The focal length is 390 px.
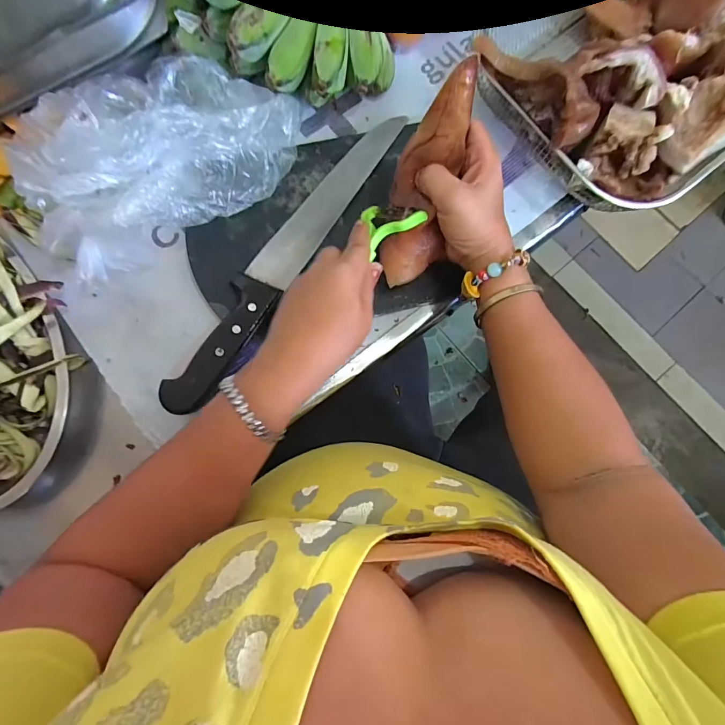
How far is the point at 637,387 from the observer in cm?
105.2

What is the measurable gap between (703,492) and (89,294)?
4.569ft

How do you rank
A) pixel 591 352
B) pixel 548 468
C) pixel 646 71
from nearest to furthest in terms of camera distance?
pixel 548 468 → pixel 646 71 → pixel 591 352

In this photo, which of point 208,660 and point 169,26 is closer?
point 208,660

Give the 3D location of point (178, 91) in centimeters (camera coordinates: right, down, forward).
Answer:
(-17.1, -25.2, 36.1)

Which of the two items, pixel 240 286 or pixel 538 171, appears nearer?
pixel 240 286

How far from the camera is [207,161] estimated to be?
1.127ft

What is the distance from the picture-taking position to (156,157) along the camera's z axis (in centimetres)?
33.2

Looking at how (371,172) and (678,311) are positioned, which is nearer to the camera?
(371,172)

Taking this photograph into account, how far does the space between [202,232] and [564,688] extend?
41.8 cm

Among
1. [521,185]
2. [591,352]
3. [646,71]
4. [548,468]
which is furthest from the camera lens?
[591,352]

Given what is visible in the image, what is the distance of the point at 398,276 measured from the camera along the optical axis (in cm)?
37.2

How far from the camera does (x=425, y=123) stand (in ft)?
1.050

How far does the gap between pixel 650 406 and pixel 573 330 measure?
0.286 meters

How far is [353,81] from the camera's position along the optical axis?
1.310ft

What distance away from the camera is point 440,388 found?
3.499 feet

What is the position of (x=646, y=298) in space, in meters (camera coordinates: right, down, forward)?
(0.837, -0.187, 1.142)

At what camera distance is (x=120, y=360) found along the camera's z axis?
0.380 meters

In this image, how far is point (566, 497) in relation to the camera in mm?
287

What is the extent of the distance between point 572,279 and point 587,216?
18.9cm

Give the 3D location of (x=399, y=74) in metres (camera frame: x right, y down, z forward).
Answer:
(0.044, -0.337, 0.455)

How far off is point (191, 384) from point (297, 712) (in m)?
0.264

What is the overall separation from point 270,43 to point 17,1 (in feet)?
1.094
